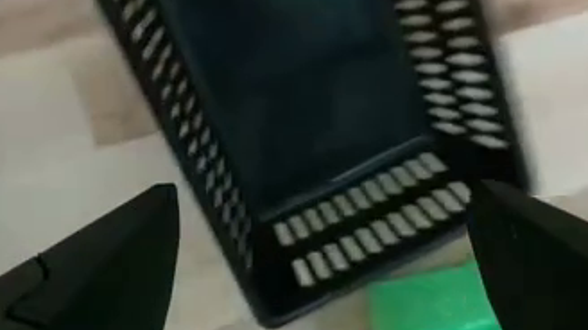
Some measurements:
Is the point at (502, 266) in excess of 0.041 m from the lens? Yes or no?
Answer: Yes
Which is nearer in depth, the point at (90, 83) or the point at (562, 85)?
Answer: The point at (90, 83)
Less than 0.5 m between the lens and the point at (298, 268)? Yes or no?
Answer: Yes
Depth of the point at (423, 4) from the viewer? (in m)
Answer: 0.215 m
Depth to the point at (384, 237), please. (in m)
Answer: 0.233 m
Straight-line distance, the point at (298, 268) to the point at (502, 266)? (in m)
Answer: 0.140 m
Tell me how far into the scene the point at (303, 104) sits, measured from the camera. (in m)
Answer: 0.245 m
